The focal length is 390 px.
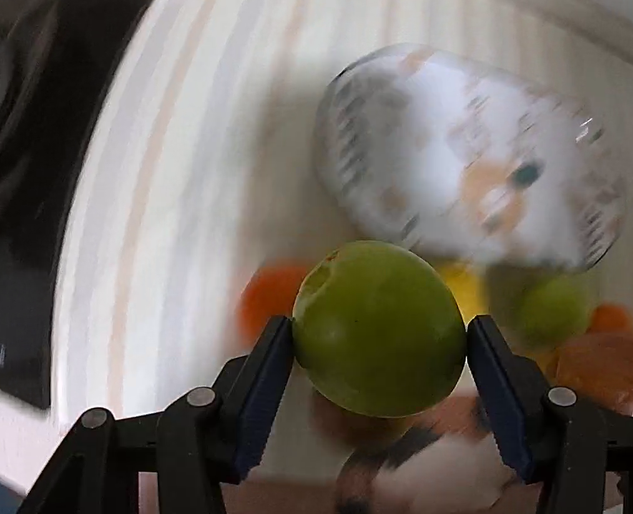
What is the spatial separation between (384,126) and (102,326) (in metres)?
0.257

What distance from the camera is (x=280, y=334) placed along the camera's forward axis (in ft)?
0.370

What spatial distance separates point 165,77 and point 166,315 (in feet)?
0.606

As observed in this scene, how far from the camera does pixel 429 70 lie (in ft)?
0.888

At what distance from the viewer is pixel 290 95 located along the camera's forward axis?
0.277 m

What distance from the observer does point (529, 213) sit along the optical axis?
0.274 meters

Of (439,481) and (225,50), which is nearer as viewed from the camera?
(439,481)

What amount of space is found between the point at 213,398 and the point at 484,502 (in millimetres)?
286

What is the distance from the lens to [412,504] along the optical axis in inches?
9.65

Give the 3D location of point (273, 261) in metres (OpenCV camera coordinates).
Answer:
(-0.029, 0.004, 0.262)

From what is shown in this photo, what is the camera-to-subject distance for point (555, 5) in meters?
0.295

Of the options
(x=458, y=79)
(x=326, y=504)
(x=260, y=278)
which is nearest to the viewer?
(x=260, y=278)

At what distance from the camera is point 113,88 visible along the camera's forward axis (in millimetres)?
266

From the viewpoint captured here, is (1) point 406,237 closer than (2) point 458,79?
Yes

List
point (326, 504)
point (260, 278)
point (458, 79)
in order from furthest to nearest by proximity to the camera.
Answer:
1. point (458, 79)
2. point (326, 504)
3. point (260, 278)

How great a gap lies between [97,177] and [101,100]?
67 millimetres

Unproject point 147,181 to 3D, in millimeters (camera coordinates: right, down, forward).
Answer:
(-127, -52, 261)

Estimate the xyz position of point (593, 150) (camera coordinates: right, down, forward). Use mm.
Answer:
(253, -95, 275)

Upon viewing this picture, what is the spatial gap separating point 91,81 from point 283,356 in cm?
29.7

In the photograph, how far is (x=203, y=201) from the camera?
0.861ft

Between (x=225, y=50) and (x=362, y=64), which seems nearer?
(x=362, y=64)

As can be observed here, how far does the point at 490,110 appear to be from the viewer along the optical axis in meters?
0.281

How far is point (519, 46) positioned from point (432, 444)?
0.379m
